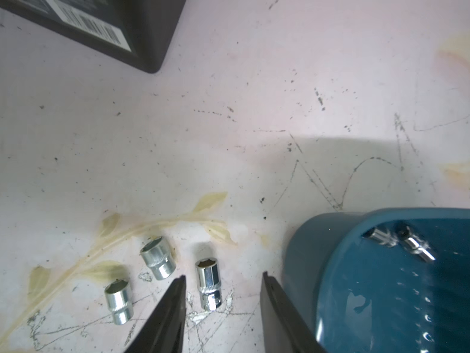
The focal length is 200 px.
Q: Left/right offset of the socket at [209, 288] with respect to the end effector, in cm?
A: Should be 1.1 cm left.
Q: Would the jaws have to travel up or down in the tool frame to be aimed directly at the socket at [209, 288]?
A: You'd move down.
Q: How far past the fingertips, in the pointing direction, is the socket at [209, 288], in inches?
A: I'd say 1.2 in.
